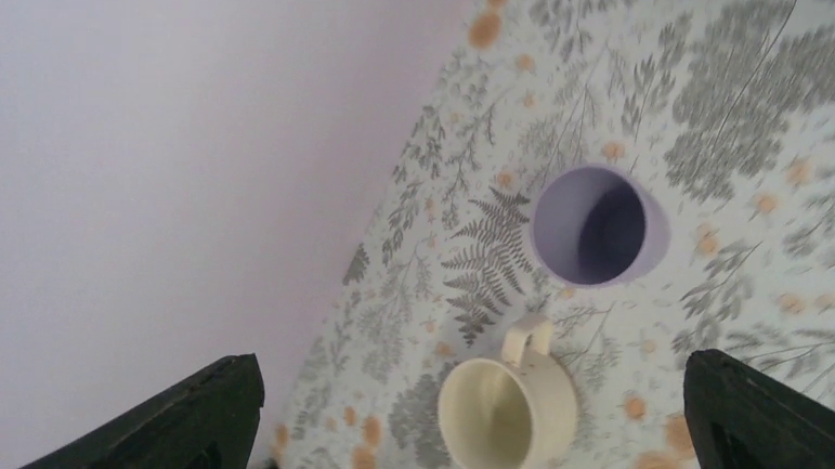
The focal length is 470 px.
Q: Suppose a haze effect is added that grows stronger toward the bottom of the picture; which of the pale yellow mug or the smooth lavender tumbler looks hazier?
A: the pale yellow mug
Q: Rejecting the object shown higher in the frame, which of the pale yellow mug or the smooth lavender tumbler would be chosen?
A: the pale yellow mug
Q: Is the gripper's horizontal pixel coordinate larger or smaller than the smooth lavender tumbler's, when x is measured from the left edge of the camera image?
A: smaller
